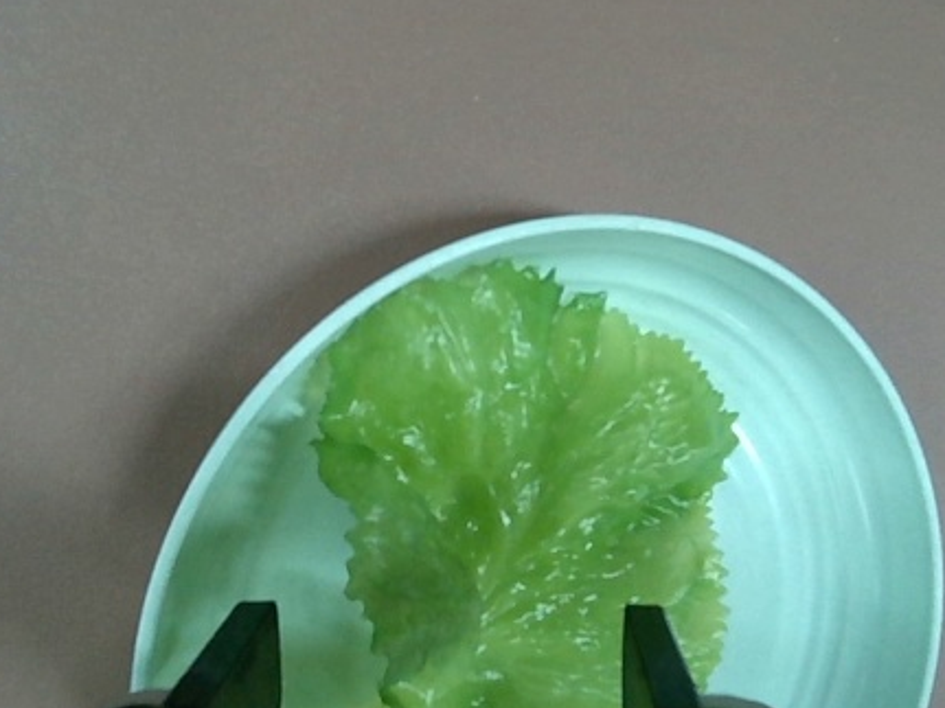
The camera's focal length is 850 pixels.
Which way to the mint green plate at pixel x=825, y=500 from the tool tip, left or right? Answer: right
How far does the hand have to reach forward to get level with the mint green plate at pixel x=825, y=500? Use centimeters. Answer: 6
